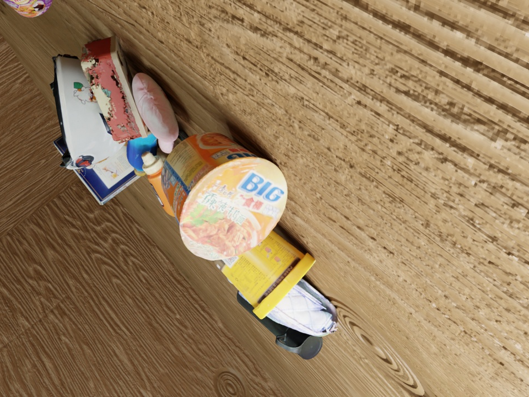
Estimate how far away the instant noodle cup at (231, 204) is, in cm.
66.6
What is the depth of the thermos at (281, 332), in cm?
112.0
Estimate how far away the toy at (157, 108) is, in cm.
85.1
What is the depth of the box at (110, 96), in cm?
86.7
